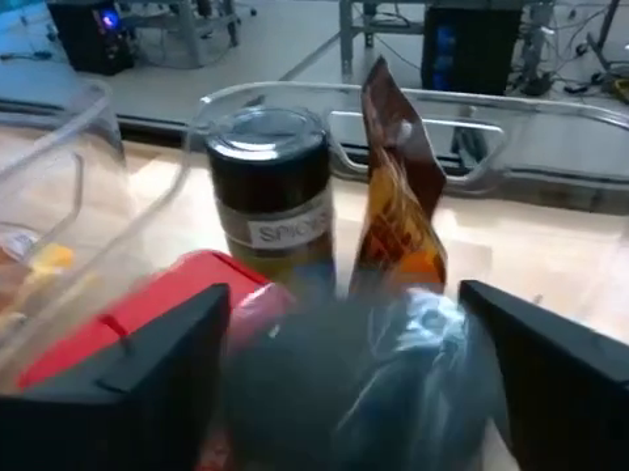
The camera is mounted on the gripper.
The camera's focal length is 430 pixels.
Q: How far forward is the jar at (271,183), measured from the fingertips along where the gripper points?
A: 40 mm.
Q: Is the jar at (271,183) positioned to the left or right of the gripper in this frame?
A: Left.
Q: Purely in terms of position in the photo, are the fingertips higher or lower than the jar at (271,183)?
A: Lower.
